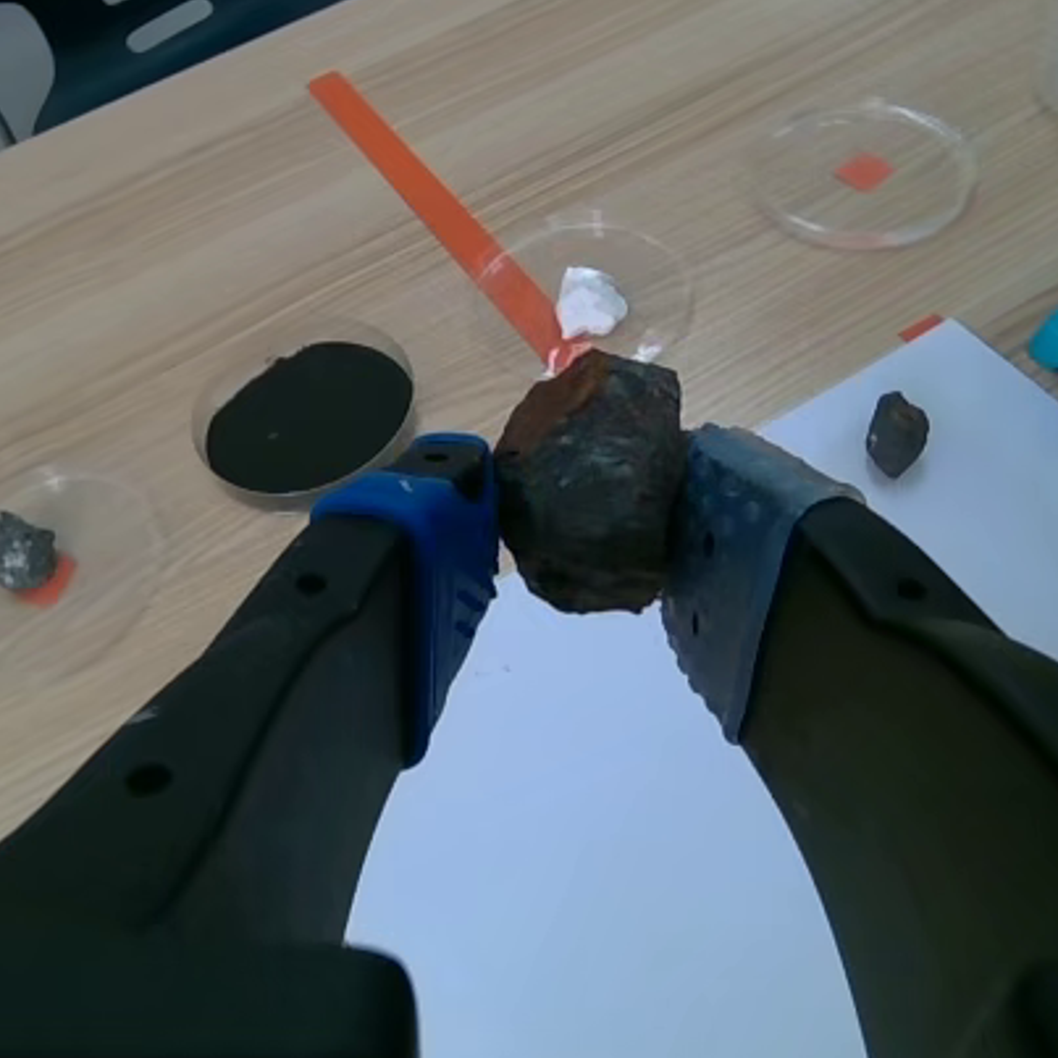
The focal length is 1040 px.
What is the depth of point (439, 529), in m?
0.120
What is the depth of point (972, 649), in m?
0.089
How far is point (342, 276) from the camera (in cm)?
45.4
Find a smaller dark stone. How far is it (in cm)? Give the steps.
Pixel: (901, 423)
Opposite edges: (873, 461), (915, 407)
Span in pixels = √((915 − 873)² + (461 − 407)²) = 68 px
True span ≈ 2.2 cm
Depth = focal length × true span ÷ span in pixels = 1040 × 2.2 ÷ 68 = 33.6 cm
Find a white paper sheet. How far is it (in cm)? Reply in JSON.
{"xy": [586, 883], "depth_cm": 29.0}
